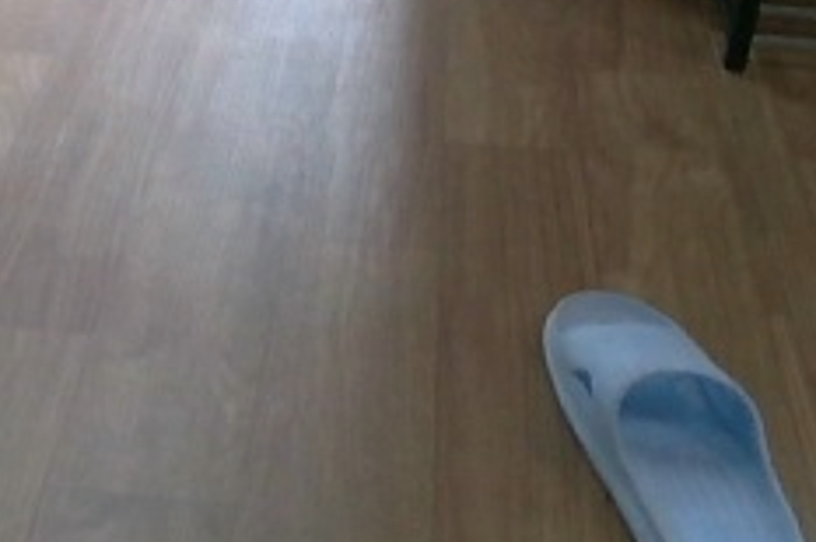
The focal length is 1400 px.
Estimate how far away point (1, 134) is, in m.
1.025
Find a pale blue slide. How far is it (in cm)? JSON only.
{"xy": [667, 428], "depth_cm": 76.0}
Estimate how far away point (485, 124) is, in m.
1.050
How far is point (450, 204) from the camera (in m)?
0.961
